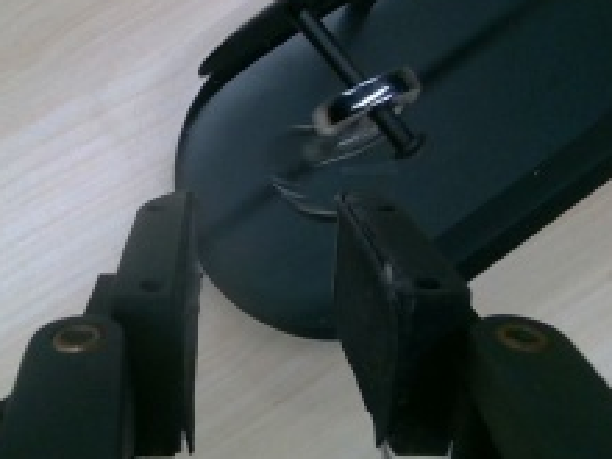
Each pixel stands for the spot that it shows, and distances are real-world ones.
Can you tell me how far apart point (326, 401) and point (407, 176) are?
12.3cm

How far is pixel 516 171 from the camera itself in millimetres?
336

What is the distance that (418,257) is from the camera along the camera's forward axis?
0.284 feet

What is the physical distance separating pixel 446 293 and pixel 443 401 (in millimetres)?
15

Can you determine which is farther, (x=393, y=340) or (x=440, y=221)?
(x=440, y=221)

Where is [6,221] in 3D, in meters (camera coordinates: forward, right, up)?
(0.284, -0.150, 0.004)

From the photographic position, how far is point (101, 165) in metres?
0.29

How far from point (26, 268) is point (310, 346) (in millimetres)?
149

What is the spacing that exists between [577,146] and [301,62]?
0.500ft

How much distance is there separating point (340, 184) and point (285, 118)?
0.147 feet

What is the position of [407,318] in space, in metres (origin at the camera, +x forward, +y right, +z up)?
(0.079, 0.012, -0.011)

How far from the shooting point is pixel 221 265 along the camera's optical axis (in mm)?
305

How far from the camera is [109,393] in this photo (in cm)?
6.0

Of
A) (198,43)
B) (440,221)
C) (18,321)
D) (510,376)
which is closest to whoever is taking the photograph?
(510,376)

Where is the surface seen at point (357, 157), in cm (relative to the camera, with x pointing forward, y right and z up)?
(31.9, 2.5, 3.8)

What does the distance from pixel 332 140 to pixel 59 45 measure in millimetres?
148

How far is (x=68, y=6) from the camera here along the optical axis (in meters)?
0.29

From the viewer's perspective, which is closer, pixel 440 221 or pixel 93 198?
pixel 93 198

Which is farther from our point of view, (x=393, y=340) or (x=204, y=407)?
(x=204, y=407)

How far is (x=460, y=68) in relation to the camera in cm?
33.0

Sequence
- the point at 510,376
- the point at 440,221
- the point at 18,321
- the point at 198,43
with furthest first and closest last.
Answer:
1. the point at 440,221
2. the point at 198,43
3. the point at 18,321
4. the point at 510,376

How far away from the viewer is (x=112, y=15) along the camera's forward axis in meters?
0.30

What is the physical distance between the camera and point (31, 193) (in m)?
0.29
